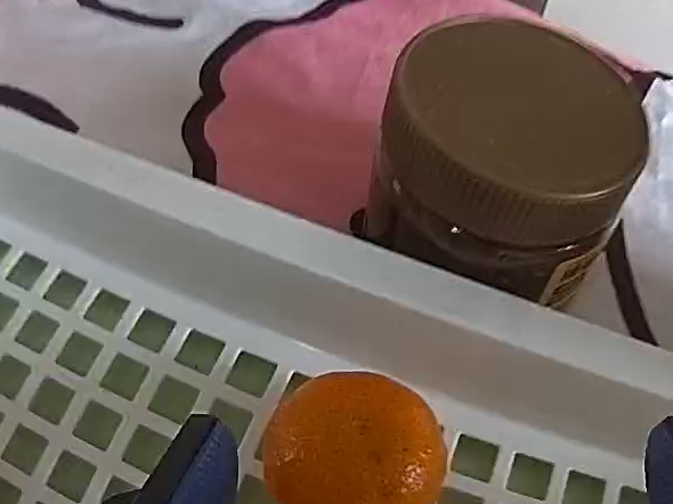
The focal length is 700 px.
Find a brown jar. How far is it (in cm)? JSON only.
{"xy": [513, 141], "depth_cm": 16.6}
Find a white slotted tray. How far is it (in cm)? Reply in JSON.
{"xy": [45, 295], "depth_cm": 17.9}
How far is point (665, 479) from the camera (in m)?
0.105
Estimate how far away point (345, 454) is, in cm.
14.0
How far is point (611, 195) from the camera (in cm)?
16.5
